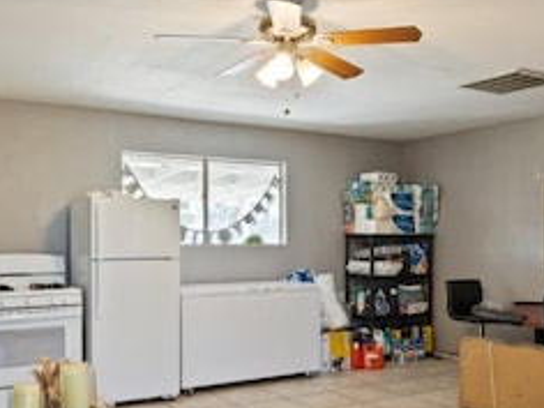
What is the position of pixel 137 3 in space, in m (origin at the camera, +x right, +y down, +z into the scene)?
(-0.68, -1.00, 3.33)

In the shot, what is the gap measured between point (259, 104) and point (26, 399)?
3949 millimetres

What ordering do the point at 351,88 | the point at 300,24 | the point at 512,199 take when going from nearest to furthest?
1. the point at 300,24
2. the point at 351,88
3. the point at 512,199

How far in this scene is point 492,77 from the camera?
4.72 meters

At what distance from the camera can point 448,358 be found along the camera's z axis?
7.00 meters

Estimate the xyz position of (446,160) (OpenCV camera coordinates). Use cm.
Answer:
(193, -46, 719)

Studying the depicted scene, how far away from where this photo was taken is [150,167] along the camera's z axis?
6.21 meters

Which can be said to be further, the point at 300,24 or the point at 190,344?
the point at 190,344

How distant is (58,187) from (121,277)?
3.65ft

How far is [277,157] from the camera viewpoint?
6.85 metres

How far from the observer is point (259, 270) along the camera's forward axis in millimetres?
6674

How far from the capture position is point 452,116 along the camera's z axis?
6.17m

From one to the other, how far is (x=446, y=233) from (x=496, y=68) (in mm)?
2949

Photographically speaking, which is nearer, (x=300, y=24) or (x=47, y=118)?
(x=300, y=24)

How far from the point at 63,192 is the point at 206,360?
1.93 m

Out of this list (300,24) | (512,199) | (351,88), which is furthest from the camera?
(512,199)

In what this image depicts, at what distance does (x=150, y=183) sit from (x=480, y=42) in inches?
134

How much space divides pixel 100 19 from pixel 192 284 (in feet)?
10.4

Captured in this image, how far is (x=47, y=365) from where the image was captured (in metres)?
2.22

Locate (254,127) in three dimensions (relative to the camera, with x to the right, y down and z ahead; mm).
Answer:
(-181, -755, 6678)

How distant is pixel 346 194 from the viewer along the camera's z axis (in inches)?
282

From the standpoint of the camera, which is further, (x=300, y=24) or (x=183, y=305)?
(x=183, y=305)

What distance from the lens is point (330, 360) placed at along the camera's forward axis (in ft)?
21.0
